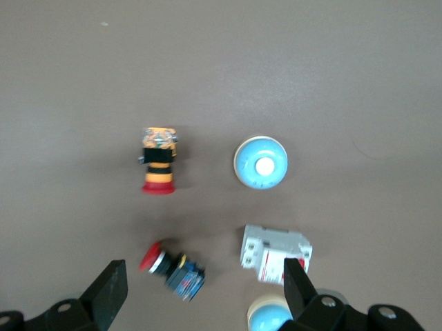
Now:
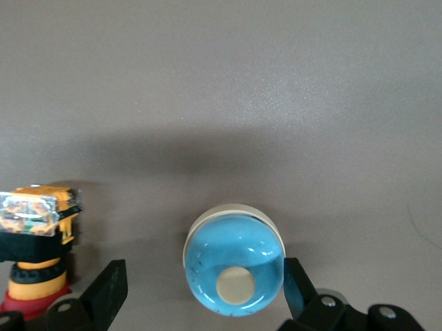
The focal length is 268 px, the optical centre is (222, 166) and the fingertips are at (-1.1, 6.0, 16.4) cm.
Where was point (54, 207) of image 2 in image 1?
[171, 135]
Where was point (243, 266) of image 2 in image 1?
[268, 157]
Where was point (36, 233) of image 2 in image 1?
[163, 148]
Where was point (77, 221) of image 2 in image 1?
[174, 147]
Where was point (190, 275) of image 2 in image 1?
[241, 166]
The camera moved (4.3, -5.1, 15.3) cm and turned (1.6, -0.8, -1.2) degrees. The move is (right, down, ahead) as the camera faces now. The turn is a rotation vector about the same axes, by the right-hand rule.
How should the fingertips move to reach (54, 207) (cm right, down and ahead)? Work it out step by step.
In image 1: (171, 135)
Lens distortion: small
With the camera's turn undone = (171, 135) rotated by (-1.6, 0.8, 1.2) degrees = (176, 142)
Parallax in x = 176 − 54 = 122 px
Pixels from centre = 176 − 222 = -46 px
Depth = (focal length × move right − pixels from centre × move ahead) / parallax = (268 × 4.3 − (-46) × 15.3) / 122 = (1152.4 − (-703.8)) / 122 = 1856.2 / 122 = 15.2 cm
Right of the camera ≈ -9.7 cm
Down from the camera ≈ 2.4 cm
From the fingertips = (right, down, depth) − fingertips = (-9.7, 2.4, 15.2) − (-1.1, 6.0, 16.4) = (-8.6, -3.6, -1.2) cm
Is that point where the fingertips would close? no
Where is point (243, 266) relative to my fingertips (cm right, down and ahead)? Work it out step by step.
In image 1: (268, 157)
Lens distortion: small
With the camera's turn undone = (268, 157) rotated by (-1.6, 0.8, 1.2) degrees = (272, 165)
Parallax in y = 165 − 266 = -101 px
Pixels from centre = 165 − 166 = -1 px
Depth = (focal length × move down − pixels from centre × move ahead) / parallax = (268 × (-5.1) − (-1) × 15.3) / (-101) = (-1366.8 − (-15.3)) / (-101) = -1351.5 / (-101) = 13.4 cm
Right of the camera = (x − centre x) × depth / focal length = (243 − 222) × 13.4 / 268 = 1.1 cm
Down from the camera = (y − centre y) × depth / focal length = (266 − 166) × 13.4 / 268 = 5.0 cm
From the fingertips = (right, down, depth) − fingertips = (1.1, 5.0, 13.4) − (-1.1, 6.0, 16.4) = (2.2, -1.0, -3.0) cm
Is that point where the fingertips would close? maybe
